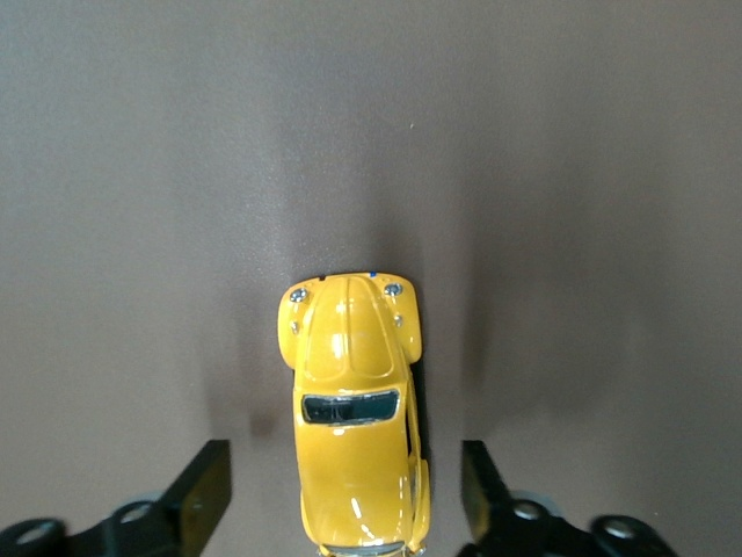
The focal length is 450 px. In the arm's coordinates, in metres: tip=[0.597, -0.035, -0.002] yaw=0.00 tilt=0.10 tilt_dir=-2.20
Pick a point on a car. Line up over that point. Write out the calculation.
Car: at (353, 411)
Going straight down, the gripper lands at: (346, 453)
Gap right in the picture ≈ 0.006 m
Gap up in the picture ≈ 0.028 m
Picture right, in the arm's axes = (cos(yaw), sin(yaw)) = (cos(0.00), sin(0.00)) = (1.000, 0.000)
Picture up, in the arm's axes = (-sin(yaw), cos(yaw)) = (0.000, 1.000)
Move = gap right · picture right + gap up · picture up = 0.006 · (1.000, 0.000) + 0.028 · (0.000, 1.000) = (0.006, 0.028) m
Goal = tip + move = (0.597, -0.035) + (0.006, 0.028) = (0.603, -0.007) m
Length of the move = √(0.006² + 0.028²) = 0.029 m
Lined up before moving (within 0.02 m)? 0.029 ≥ 0.02, so no
